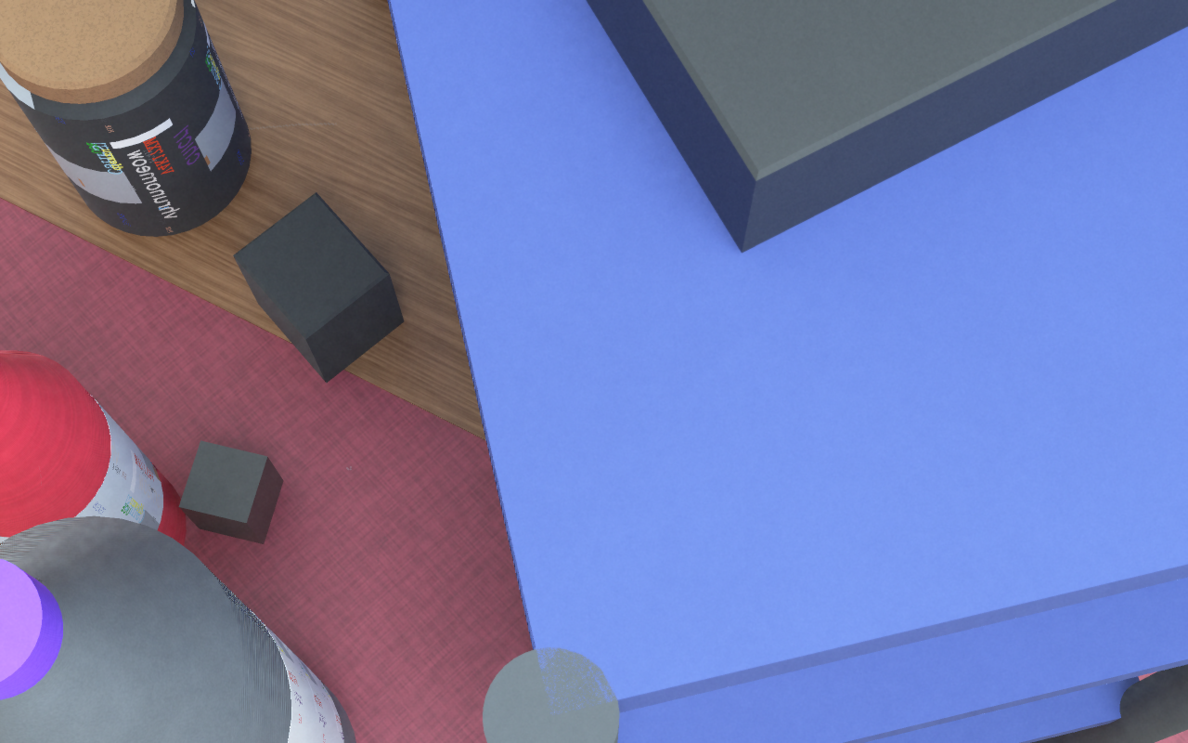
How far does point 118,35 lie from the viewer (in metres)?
0.628

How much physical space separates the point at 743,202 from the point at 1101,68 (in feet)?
0.208

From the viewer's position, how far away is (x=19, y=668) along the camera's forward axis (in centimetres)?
37.9

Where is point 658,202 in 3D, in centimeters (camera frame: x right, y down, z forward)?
(0.9, -2.5, 25.1)

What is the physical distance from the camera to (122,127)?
0.649 meters

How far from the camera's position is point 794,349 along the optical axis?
0.244 metres

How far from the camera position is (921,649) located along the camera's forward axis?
37.9 centimetres

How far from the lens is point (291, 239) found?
0.687 m

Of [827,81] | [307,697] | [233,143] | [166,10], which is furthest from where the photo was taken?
[233,143]

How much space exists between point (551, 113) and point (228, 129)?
48.4 cm

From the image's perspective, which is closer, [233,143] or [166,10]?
[166,10]

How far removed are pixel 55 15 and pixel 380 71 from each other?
176 mm

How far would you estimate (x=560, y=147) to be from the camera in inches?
10.02

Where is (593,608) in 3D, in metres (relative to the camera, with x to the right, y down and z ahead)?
(0.000, 0.032, 0.232)

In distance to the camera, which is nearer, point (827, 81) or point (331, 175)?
point (827, 81)

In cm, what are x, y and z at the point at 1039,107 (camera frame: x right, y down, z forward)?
(6.6, -3.9, 25.6)

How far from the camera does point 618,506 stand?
0.237 meters

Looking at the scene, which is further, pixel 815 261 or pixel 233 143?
pixel 233 143

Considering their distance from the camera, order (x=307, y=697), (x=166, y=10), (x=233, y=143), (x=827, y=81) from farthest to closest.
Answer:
1. (x=233, y=143)
2. (x=166, y=10)
3. (x=307, y=697)
4. (x=827, y=81)

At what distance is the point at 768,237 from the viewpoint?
24.8cm

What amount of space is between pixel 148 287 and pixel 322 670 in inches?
7.29

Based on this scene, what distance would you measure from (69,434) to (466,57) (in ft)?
1.145

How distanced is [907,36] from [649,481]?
0.070m
